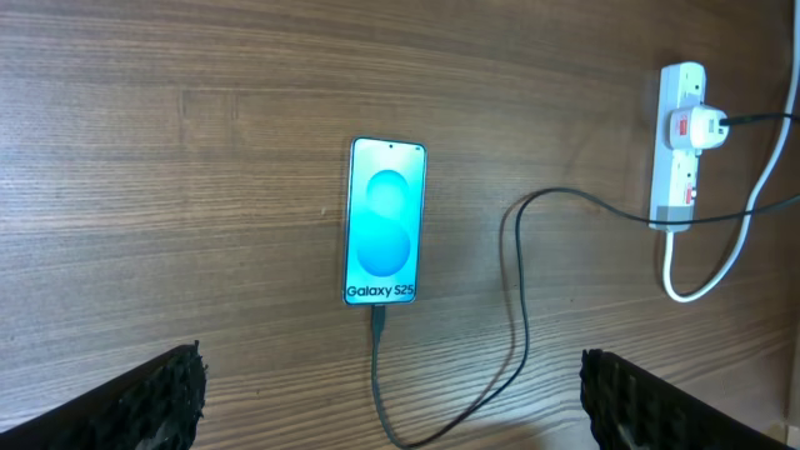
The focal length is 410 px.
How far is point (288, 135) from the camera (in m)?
0.327
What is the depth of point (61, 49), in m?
0.263
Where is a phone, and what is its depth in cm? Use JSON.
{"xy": [388, 161], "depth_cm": 35.5}
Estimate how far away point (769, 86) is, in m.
0.608
